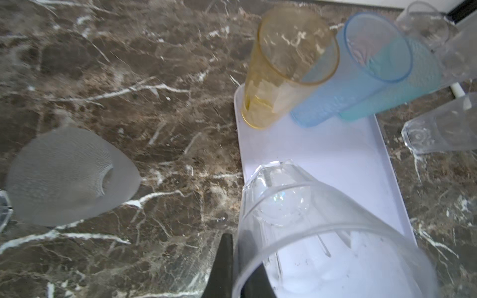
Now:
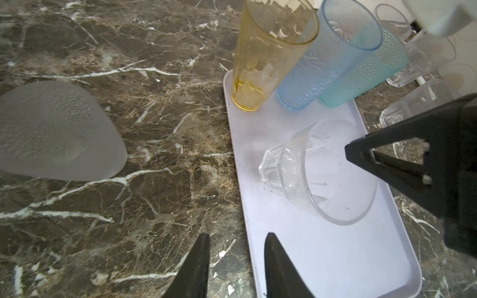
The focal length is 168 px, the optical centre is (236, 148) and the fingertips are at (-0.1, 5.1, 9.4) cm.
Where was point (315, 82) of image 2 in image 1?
[331, 104]
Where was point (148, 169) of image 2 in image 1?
[160, 192]
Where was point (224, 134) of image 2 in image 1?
[234, 153]
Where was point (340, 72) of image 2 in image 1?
[360, 98]
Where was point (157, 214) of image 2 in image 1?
[169, 237]
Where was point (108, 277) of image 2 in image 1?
[127, 295]
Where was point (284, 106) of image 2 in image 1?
[298, 122]
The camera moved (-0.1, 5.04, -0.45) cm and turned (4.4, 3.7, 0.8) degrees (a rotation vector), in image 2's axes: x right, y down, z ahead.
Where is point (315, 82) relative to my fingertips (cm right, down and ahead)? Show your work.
In image 1: (331, 104)
Lens distortion: small
With the camera's turn undone = (331, 104) rotated by (-4.4, -3.7, -0.8) degrees = (315, 118)
Shift in y = 118 - 82 = 36 px
Pixels from centre = 118 - 148 = -30 px
Depth = (focal length · move down - pixels from centre · move ahead) / shift = (168 · 5.04 - (-30) · (-0.45)) / 36 = (846.72 - 13.5) / 36 = 833.22 / 36 = 23.1 cm
Right of the camera ≈ 10.9 cm
Down from the camera ≈ -8.7 cm
Offset = (right, down, depth) - fingertips = (10.9, -8.7, 23.1) - (-0.1, 5.1, 9.4) = (11.0, -13.8, 13.7) cm
Between the fingers? no
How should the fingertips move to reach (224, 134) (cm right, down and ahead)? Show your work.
In image 1: (234, 153)
Lens distortion: small
With the camera's turn undone = (234, 153) rotated by (-4.4, -3.7, -0.8) degrees = (223, 166)
Shift in y = 166 - 134 = 32 px
Pixels from centre = 166 - 148 = 18 px
Depth = (focal length · move down - pixels from centre · move ahead) / shift = (168 · 5.04 - 18 · (-0.45)) / 32 = (846.72 - (-8.1)) / 32 = 854.82 / 32 = 26.7 cm
Right of the camera = (x - centre x) · depth / focal length = (224 - 236) · 26.7 / 168 = -1.9 cm
Down from the camera = (y - centre y) · depth / focal length = (134 - 148) · 26.7 / 168 = -2.2 cm
Offset = (right, down, depth) - fingertips = (-1.9, -2.2, 26.7) - (-0.1, 5.1, 9.4) = (-1.8, -7.3, 17.3) cm
Between the fingers? no
